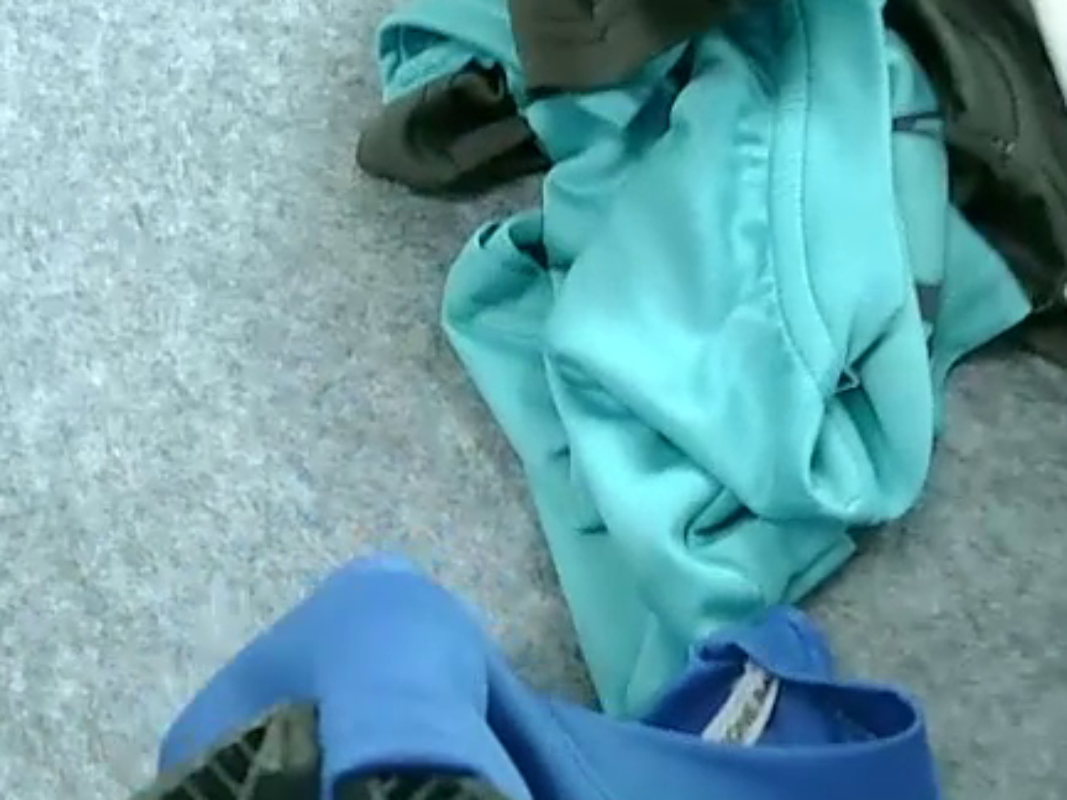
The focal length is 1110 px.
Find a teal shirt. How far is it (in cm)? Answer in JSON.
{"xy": [707, 359], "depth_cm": 25.9}
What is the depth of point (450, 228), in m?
0.32
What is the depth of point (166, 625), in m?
0.28
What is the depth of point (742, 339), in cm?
25.7
